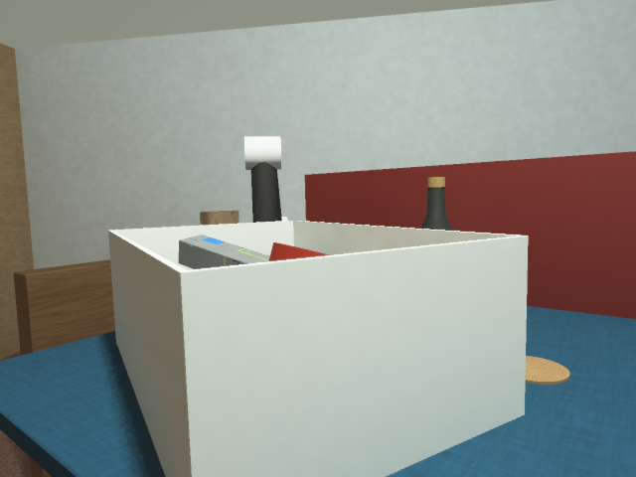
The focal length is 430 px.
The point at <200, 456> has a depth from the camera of 12.5 inches.
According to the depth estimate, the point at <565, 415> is 20.4 inches from the camera.
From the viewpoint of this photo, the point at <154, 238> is 33.7 inches away.
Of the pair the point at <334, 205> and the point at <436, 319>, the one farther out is the point at <334, 205>.
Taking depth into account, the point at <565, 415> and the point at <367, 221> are 32.4 inches apart.
